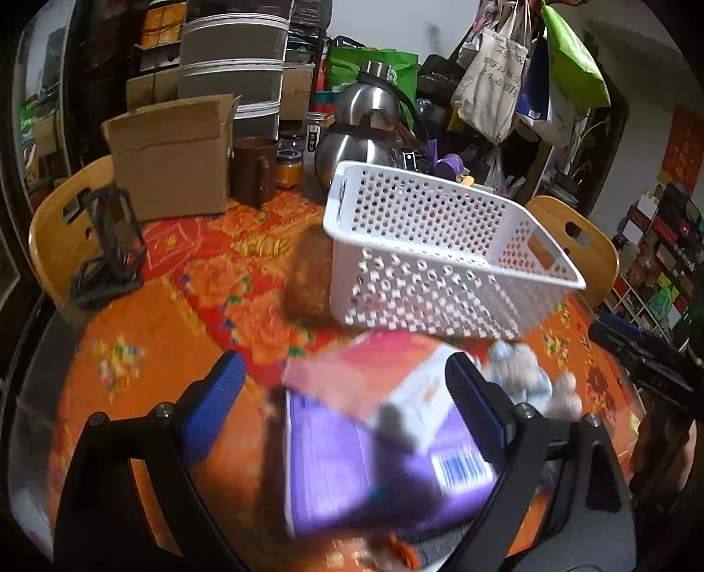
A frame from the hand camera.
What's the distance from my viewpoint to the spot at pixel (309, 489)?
0.104 metres
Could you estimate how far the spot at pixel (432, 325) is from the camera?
0.275 metres
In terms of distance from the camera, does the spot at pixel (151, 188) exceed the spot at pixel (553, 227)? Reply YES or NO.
NO
